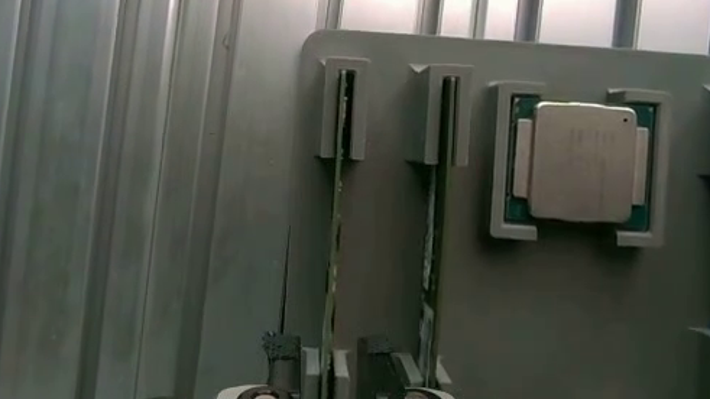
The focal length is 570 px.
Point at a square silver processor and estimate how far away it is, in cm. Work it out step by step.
Position in the image: (583, 151)
Edges: (578, 222), (587, 104)
Span in pixels = √((587 − 578)² + (222 − 104)²) = 118 px
True span ≈ 4.3 cm
Depth = focal length × true span ÷ span in pixels = 570 × 4.3 ÷ 118 = 20.8 cm
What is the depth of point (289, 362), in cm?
13.2
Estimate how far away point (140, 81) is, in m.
0.23
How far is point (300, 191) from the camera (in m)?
0.22
